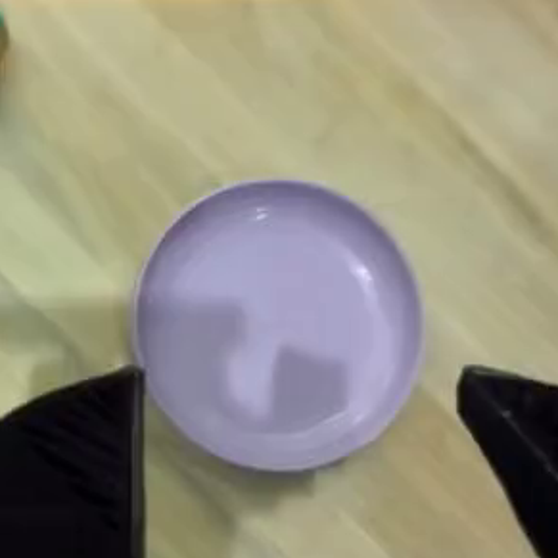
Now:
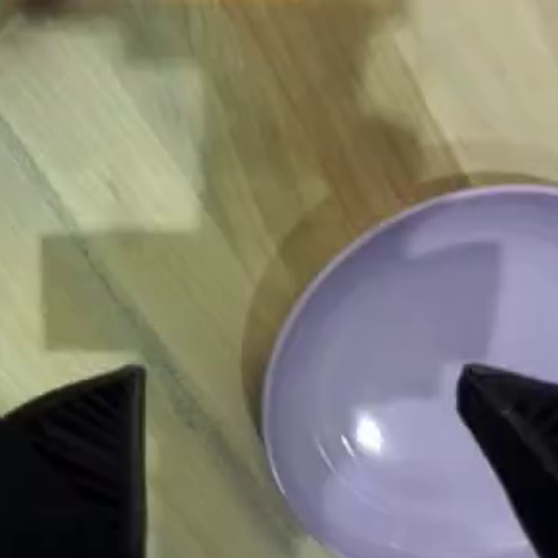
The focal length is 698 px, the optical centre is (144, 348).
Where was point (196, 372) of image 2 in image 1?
[92, 355]
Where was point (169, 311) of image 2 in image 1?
[66, 315]
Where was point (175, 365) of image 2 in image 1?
[76, 352]
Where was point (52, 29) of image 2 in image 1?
out of view
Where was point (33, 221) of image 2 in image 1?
out of view
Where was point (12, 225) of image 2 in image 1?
out of view
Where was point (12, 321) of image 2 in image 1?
out of view
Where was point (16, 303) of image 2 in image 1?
out of view
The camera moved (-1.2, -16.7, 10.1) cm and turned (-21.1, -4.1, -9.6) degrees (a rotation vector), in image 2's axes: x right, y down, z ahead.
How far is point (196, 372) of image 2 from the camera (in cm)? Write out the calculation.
Match in image 1: (92, 355)
Lens distortion: small
Corrected for the turn = (92, 355) rotated by (21.1, 4.1, 9.6) degrees = (163, 83)
Shift in y = 83 − 372 = -289 px
Pixels from centre = 83 − 348 = -265 px
Depth = (focal length × move down − pixels from centre × move ahead) / shift = (698 × (-16.7) − (-265) × 10.1) / (-289) = (-11656.6 − (-2676.5)) / (-289) = -8980.1 / (-289) = 31.1 cm
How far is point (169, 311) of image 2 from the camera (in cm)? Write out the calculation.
Match in image 1: (66, 315)
Lens distortion: small
Corrected for the turn = (66, 315) rotated by (21.1, 4.1, 9.6) degrees = (142, 32)
Shift in y = 32 − 311 = -279 px
Pixels from centre = 32 − 348 = -316 px
Depth = (focal length × move down − pixels from centre × move ahead) / shift = (698 × (-16.7) − (-316) × 10.1) / (-279) = (-11656.6 − (-3191.6)) / (-279) = -8465 / (-279) = 30.3 cm
